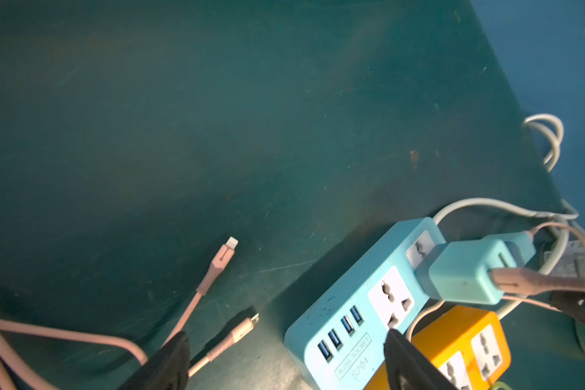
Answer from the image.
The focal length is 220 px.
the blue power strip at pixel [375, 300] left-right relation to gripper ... Right
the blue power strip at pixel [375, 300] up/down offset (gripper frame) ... 37 millimetres down
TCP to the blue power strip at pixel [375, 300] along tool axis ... 51 millimetres
